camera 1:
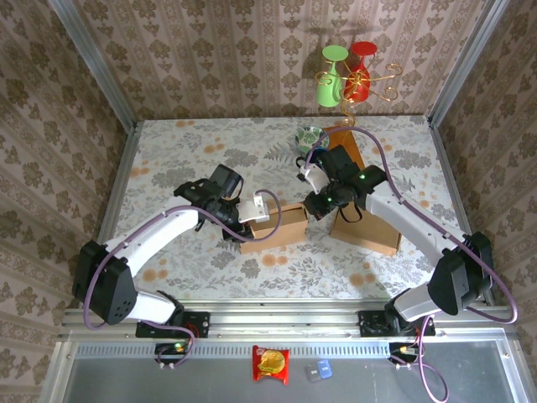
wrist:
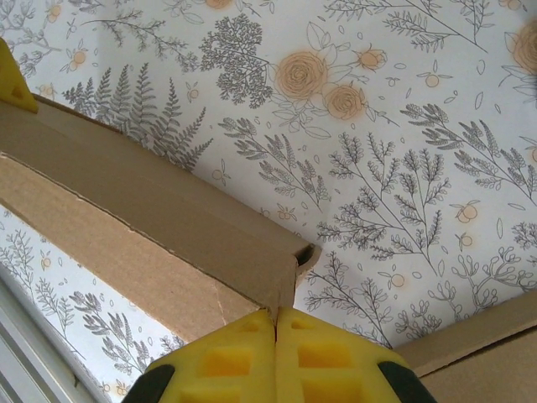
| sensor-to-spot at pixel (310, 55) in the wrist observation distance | 26 cm |
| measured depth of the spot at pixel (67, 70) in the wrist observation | 31 cm |
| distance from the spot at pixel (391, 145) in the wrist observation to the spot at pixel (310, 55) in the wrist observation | 10 cm |
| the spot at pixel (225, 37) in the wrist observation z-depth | 28 cm |
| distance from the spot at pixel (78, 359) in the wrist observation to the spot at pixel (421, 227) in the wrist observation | 31 cm |
